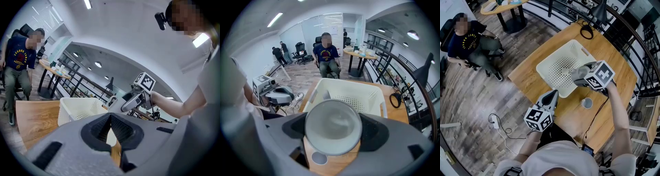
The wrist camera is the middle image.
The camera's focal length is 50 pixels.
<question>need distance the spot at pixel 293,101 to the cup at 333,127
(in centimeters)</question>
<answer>155.1 cm</answer>
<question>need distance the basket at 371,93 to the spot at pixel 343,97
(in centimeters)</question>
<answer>19.0 cm</answer>
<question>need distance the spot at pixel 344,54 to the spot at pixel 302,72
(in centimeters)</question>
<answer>271.4 cm</answer>
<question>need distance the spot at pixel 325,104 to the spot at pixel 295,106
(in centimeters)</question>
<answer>145.1 cm</answer>
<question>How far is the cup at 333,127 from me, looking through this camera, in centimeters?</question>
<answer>9.0 cm</answer>
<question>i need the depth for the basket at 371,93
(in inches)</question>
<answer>10.9 in</answer>
